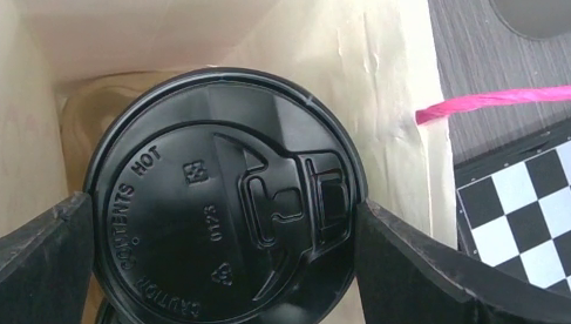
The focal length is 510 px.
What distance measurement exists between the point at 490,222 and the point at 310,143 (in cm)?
34.3

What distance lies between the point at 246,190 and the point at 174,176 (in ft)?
0.070

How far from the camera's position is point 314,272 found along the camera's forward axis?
148 mm

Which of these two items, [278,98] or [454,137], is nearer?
[278,98]

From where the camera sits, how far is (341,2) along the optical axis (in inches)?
7.01

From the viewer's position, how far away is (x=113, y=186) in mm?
141

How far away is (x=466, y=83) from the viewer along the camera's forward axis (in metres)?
0.469

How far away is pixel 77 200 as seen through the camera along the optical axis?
13.2 centimetres

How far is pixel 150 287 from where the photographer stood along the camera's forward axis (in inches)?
5.65

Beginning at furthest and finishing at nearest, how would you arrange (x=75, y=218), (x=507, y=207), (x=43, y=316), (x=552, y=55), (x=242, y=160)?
(x=552, y=55) → (x=507, y=207) → (x=242, y=160) → (x=75, y=218) → (x=43, y=316)

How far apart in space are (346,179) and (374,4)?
58mm

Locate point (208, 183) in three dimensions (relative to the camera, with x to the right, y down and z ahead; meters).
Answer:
(-0.023, 0.006, 0.145)

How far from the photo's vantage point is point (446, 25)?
466 millimetres

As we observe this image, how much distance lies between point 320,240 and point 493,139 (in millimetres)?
373

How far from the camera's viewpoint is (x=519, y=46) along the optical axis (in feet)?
1.604

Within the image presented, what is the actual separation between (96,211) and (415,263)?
88 mm

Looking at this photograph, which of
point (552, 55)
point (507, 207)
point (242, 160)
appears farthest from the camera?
point (552, 55)

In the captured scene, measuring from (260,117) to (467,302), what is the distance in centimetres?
8.3

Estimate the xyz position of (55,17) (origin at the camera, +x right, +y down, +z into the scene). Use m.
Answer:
(-0.090, -0.057, 0.189)

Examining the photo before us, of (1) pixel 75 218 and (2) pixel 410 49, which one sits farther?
(2) pixel 410 49

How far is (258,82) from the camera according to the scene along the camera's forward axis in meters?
0.149

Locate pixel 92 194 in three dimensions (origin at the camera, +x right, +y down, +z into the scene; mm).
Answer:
(-56, 9, 141)

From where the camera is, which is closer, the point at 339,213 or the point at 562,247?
the point at 339,213
